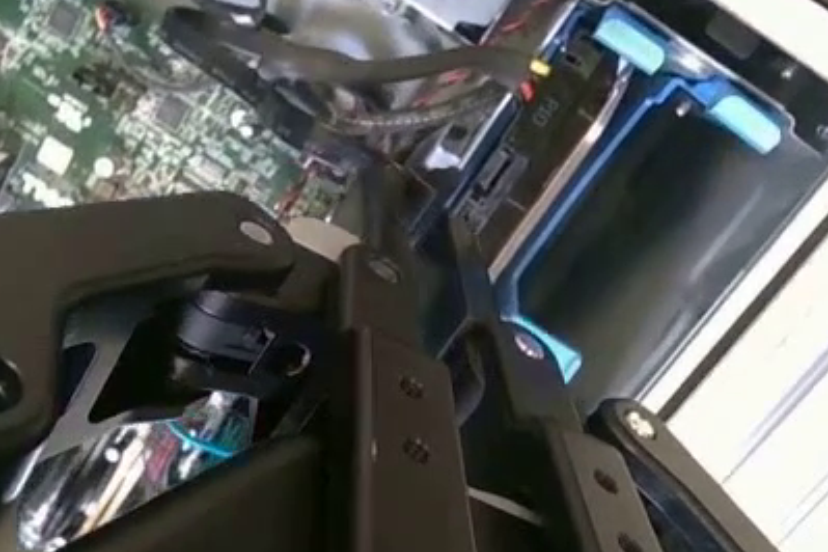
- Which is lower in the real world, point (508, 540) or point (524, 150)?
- It's point (524, 150).
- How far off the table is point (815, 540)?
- It's 0.000 m up.
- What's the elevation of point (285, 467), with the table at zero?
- It's 0.267 m up.
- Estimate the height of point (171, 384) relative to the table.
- It's 0.248 m up.
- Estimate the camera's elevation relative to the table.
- It's 0.343 m up.
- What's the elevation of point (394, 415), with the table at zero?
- Its height is 0.261 m.
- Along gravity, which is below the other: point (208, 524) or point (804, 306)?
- Point (804, 306) is lower.
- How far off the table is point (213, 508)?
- Its height is 0.277 m.
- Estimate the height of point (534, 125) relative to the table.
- Its height is 0.141 m.
